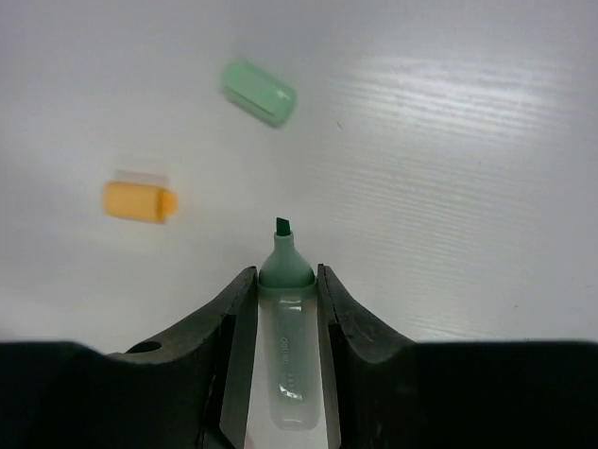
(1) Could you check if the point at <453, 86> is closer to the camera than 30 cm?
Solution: yes
